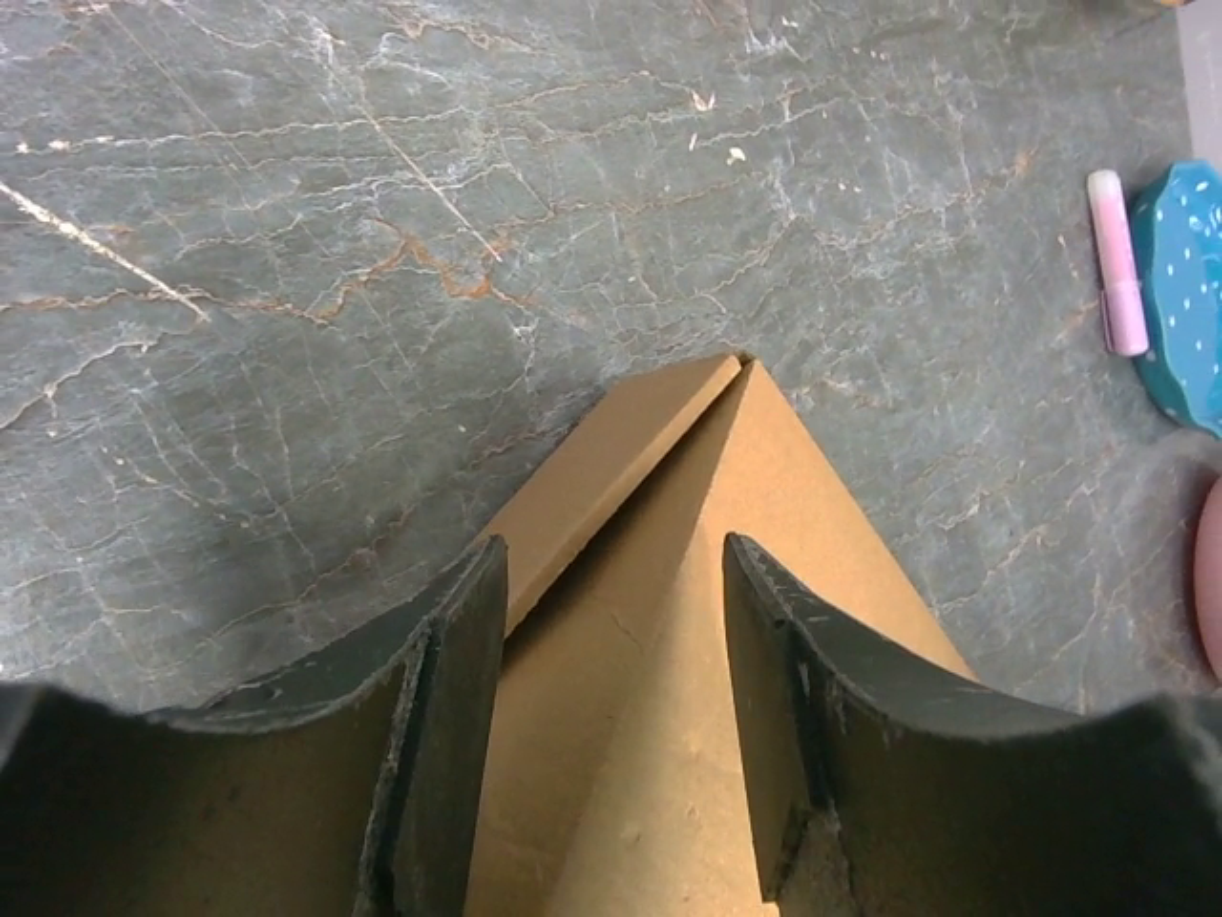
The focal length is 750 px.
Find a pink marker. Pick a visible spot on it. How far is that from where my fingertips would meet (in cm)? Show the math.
Where the fingertips would meet: at (613, 554), depth ≈ 14.9 cm
Pink marker: at (1127, 335), depth ≈ 46.6 cm
Forward = object depth − fingertip depth = 46.6 − 14.9 = 31.7 cm
Right of the fingertips ≈ 32.0 cm
Down from the fingertips ≈ -9.8 cm
Straight-line distance = √(forward² + right² + down²) = √(31.7² + 32.0² + (-9.8)²) = 46.1 cm
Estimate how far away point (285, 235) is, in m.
0.208
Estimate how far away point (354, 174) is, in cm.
21.9
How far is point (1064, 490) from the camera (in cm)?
43.9
